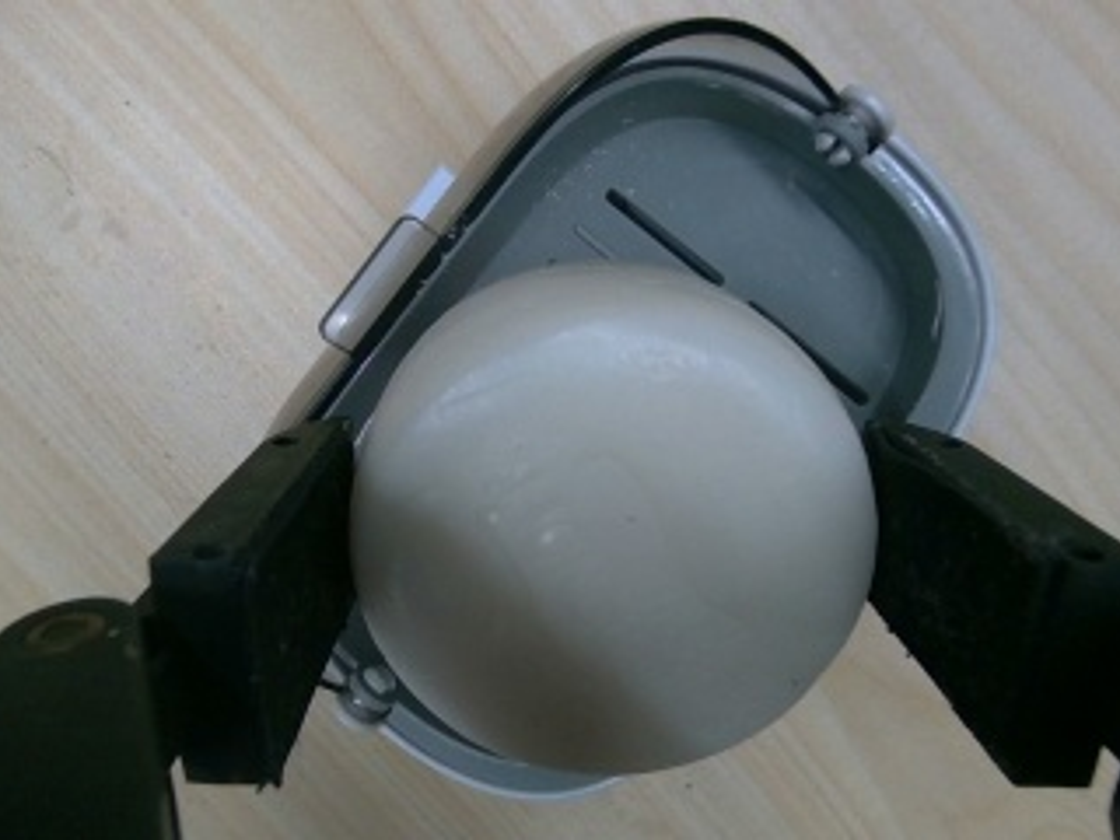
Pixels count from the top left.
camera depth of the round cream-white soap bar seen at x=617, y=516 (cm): 7
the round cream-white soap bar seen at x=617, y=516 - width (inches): 2
